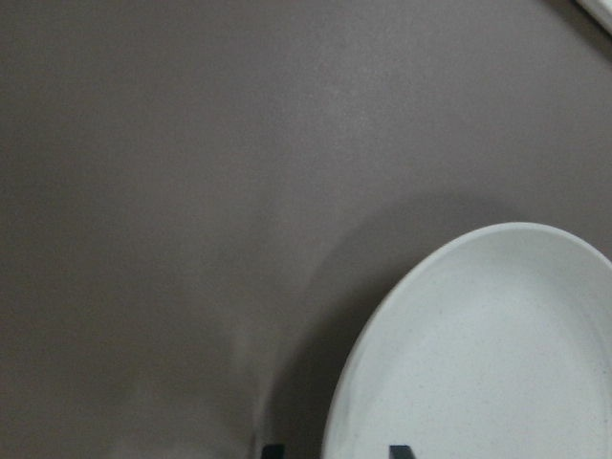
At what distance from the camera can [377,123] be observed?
197 millimetres

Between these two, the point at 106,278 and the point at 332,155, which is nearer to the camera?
the point at 106,278

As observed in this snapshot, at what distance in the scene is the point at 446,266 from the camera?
0.182m

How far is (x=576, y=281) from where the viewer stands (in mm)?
213

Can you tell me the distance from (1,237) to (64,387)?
0.051 meters

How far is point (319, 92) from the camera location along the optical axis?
186mm

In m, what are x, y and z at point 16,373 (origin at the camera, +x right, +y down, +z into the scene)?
(-0.088, 0.043, 0.135)

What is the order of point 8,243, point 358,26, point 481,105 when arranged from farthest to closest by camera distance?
point 481,105 → point 358,26 → point 8,243

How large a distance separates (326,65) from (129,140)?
8.7 cm

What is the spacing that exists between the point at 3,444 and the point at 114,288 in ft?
0.179

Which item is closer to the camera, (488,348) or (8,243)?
(8,243)

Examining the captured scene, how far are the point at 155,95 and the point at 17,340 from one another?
0.092 m

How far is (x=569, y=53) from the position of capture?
0.255 m

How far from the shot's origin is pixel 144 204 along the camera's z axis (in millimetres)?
154

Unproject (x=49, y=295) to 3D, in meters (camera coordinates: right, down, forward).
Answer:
(-0.081, 0.020, 0.140)

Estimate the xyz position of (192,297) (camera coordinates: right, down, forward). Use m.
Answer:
(-0.040, 0.023, 0.158)

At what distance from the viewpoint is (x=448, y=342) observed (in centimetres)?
19.2

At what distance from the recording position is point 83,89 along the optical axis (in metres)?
0.149

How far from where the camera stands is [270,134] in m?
0.176

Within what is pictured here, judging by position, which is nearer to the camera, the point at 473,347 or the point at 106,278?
the point at 106,278

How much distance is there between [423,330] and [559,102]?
0.160 meters

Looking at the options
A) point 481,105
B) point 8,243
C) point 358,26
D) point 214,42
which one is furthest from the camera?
point 481,105

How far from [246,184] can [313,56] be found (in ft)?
0.207
